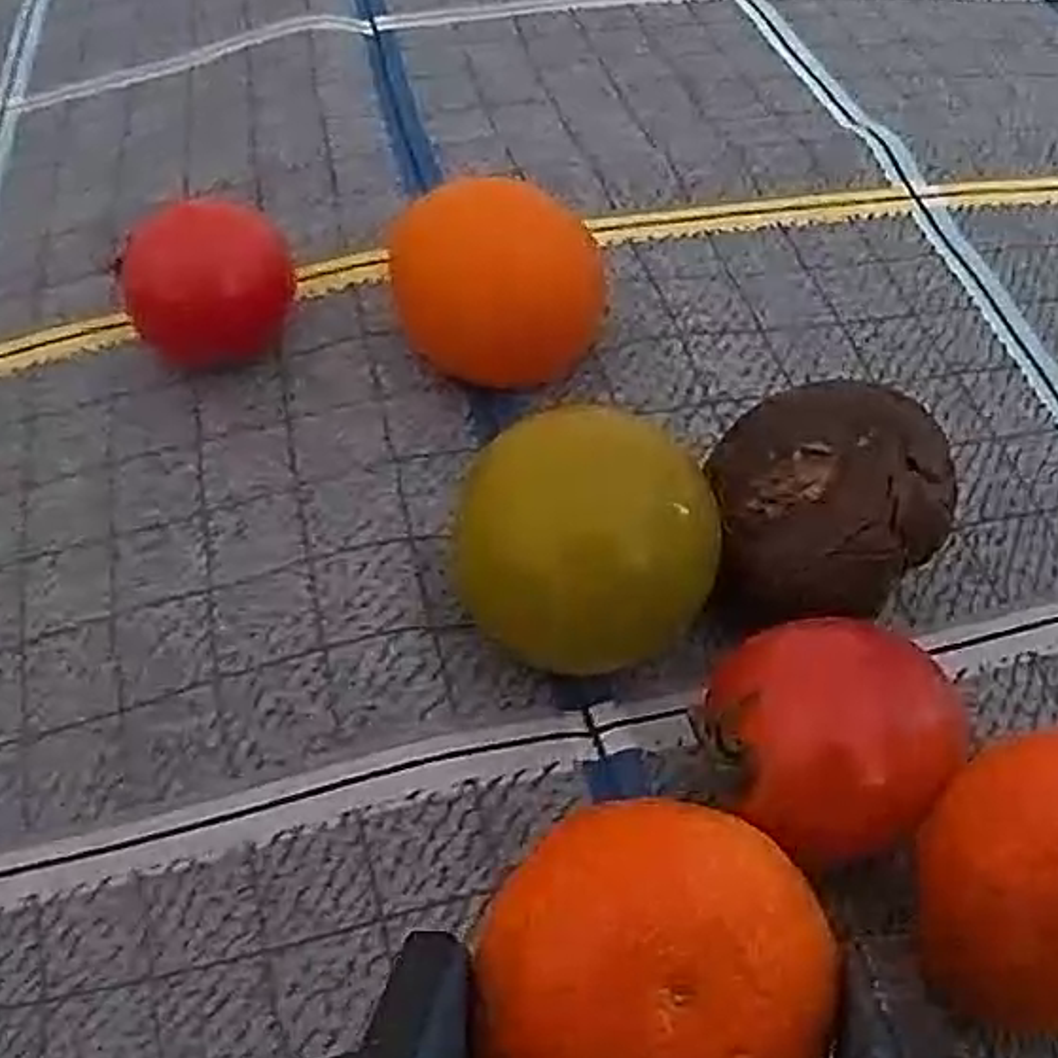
<question>Does the green fruit @ (585, 523) span less than 2cm in width?
1: Yes 2: No</question>
<answer>2</answer>
<question>Vertically in the frame, which direction is the green fruit @ (585, 523) from the orange fruit @ (659, 951): down or up?
1: up 2: down</question>
<answer>1</answer>
